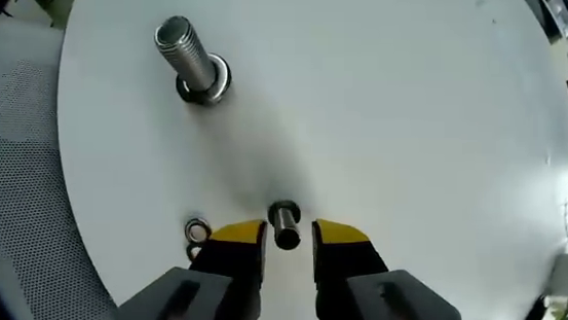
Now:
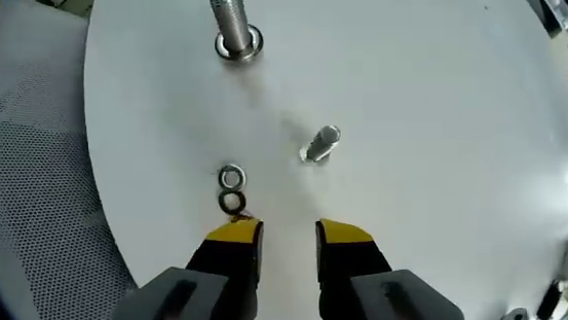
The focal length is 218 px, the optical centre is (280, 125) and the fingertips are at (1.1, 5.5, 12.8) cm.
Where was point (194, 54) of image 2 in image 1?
[164, 82]
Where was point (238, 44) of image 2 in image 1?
[200, 85]
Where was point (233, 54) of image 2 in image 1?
[196, 94]
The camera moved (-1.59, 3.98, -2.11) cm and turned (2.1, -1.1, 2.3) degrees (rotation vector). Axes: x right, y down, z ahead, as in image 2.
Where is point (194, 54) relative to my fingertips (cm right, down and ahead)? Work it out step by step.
Same point in image 1: (164, 82)
Lens distortion: too large to triangulate
Depth ~ 17.0 cm
Right of the camera ~ -7.4 cm
Down from the camera ~ -6.2 cm
Offset = (right, down, depth) - fingertips = (-7.4, -6.2, 17.0) - (1.1, 5.5, 12.8) = (-8.5, -11.7, 4.2) cm
Between the fingers? no
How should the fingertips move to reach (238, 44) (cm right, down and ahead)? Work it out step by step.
Same point in image 1: (200, 85)
Lens distortion: small
Corrected for the turn = (200, 85) rotated by (-2.1, 1.1, -2.3) degrees = (204, 97)
Parallax in y = 97 - 44 = 53 px
Pixels from centre = 97 - 125 = -28 px
Depth = (focal length * move down - pixels from centre * move ahead) / parallax = (218 * 3.98 - (-28) * (-2.11)) / 53 = (867.64 - 59.08) / 53 = 808.56 / 53 = 15.3 cm
Right of the camera ~ -3.1 cm
Down from the camera ~ -6.0 cm
Offset = (right, down, depth) - fingertips = (-3.1, -6.0, 15.3) - (1.1, 5.5, 12.8) = (-4.2, -11.5, 2.5) cm
Between the fingers? no
